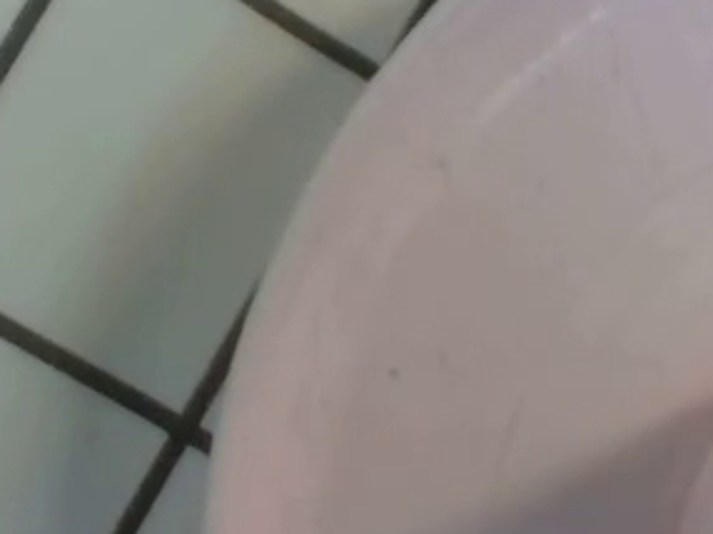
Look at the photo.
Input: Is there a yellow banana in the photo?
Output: No, there is no banana in the photo.
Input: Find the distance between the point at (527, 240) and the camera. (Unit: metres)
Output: roughly 0.180 meters
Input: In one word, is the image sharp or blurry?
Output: Blurry
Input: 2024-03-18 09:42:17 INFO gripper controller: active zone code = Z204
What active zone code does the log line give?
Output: The log line gives the active zone code as Z204.
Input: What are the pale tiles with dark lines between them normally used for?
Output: Tiles like these are normally used to cover floors or walls.
